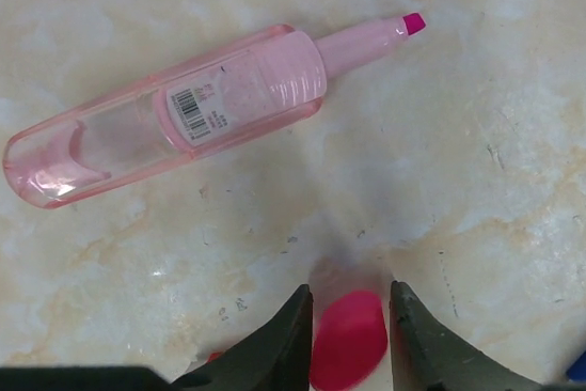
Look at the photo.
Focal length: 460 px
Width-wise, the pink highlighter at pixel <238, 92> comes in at 1.0 in.
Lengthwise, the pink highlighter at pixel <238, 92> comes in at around 4.6 in.
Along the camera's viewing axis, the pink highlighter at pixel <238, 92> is 5.0 in out.
